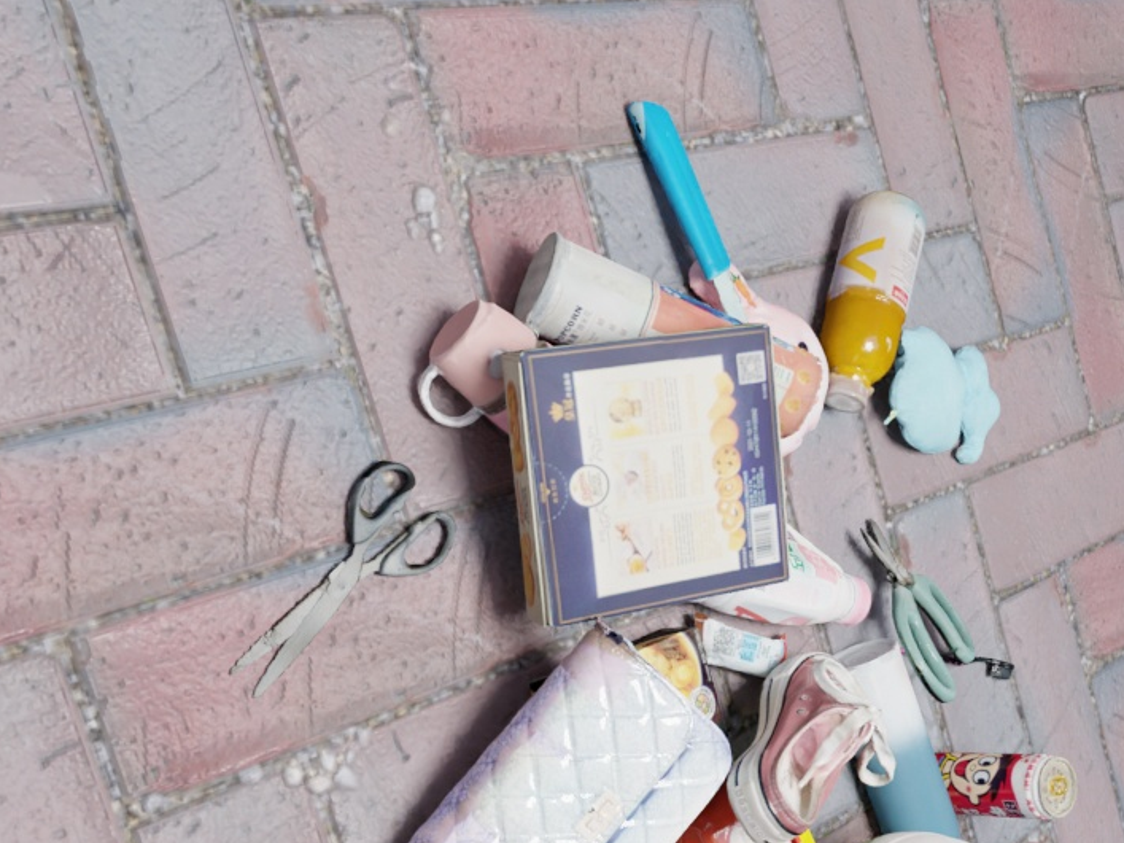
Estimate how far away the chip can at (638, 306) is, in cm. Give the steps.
Opposite edges: (530, 261), (825, 400)
True size across the view ≈ 23.1 cm
Size in pixels = √((825 - 530)² + (400 - 261)²) = 326 px
Focal length ≈ 1460 px
Distance from the camera = focal length × true size / size in pixels = 1460 × 23.1 / 326 = 103.5 cm
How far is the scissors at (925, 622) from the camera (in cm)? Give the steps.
Opposite edges: (864, 526), (955, 693)
True size across the view ≈ 16.2 cm
Size in pixels = √((955 - 864)² + (693 - 526)²) = 190 px
Distance from the camera = focal length × true size / size in pixels = 1460 × 16.2 / 190 = 124.5 cm
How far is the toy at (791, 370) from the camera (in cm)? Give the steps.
Opposite edges: (693, 266), (796, 449)
True size across the view ≈ 16.3 cm
Size in pixels = √((796 - 693)² + (449 - 266)²) = 210 px
Distance from the camera = focal length × true size / size in pixels = 1460 × 16.3 / 210 = 113.3 cm
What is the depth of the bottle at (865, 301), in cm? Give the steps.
Opposite edges: (895, 191), (841, 411)
True size across the view ≈ 18.8 cm
Size in pixels = √((895 - 841)² + (411 - 191)²) = 227 px
Distance from the camera = focal length × true size / size in pixels = 1460 × 18.8 / 227 = 120.9 cm
